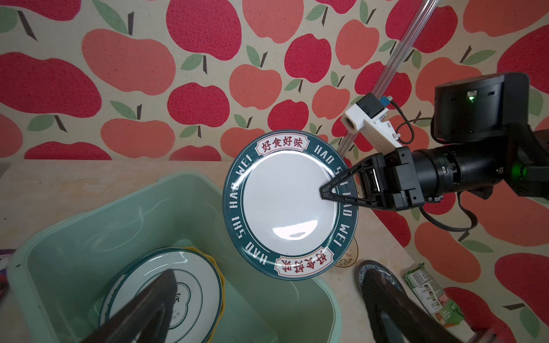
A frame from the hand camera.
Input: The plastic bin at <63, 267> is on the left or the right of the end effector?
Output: For the plastic bin at <63, 267>, it's left.
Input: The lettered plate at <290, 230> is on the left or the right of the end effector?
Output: For the lettered plate at <290, 230>, it's right.
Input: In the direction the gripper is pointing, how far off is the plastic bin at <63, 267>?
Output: Roughly 118 mm.
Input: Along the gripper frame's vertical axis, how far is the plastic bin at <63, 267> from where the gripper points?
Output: The up/down offset of the plastic bin at <63, 267> from the tool axis, in the end effector's frame, is 141 mm down.
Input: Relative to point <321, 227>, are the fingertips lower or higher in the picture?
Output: The fingertips are lower in the picture.
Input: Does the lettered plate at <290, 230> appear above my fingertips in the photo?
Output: Yes.
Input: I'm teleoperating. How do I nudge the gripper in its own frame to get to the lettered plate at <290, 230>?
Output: It's 29 mm right, 93 mm down and 129 mm forward.
